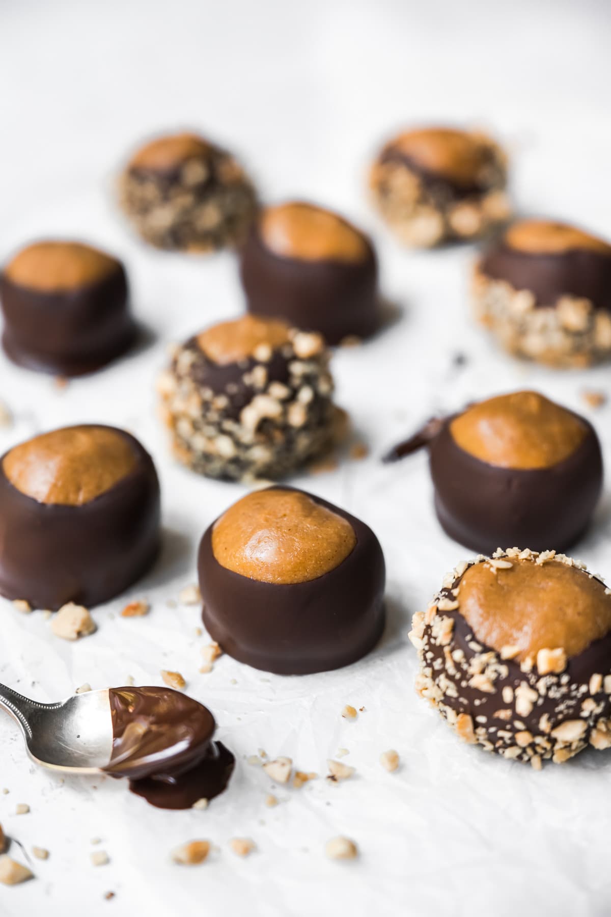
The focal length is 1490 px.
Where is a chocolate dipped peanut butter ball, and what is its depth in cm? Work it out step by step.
Position in the image: (292, 582)
Edge pixels: (209, 527), (376, 641)
Apparent span = √((376 - 209)² + (641 - 527)²) = 202 px
True span ≈ 3.4 cm
Distance = focal length · true span / apparent span = 1490 · 3.4 / 202 = 25.1 cm
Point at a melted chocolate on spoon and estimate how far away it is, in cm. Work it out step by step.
Position in the image: (167, 747)
Edge pixels: (110, 689), (214, 796)
Apparent span = √((214 - 110)² + (796 - 689)²) = 149 px
True span ≈ 2.4 cm
Distance = focal length · true span / apparent span = 1490 · 2.4 / 149 = 24.0 cm
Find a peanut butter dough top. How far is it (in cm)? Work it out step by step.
Position in the image: (280, 538)
Edge pixels: (213, 535), (355, 540)
Apparent span = √((355 - 213)² + (540 - 535)²) = 142 px
True span ≈ 2.4 cm
Distance = focal length · true span / apparent span = 1490 · 2.4 / 142 = 25.2 cm
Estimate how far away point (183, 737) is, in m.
0.23
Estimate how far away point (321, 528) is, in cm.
25.3
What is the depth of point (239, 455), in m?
0.29
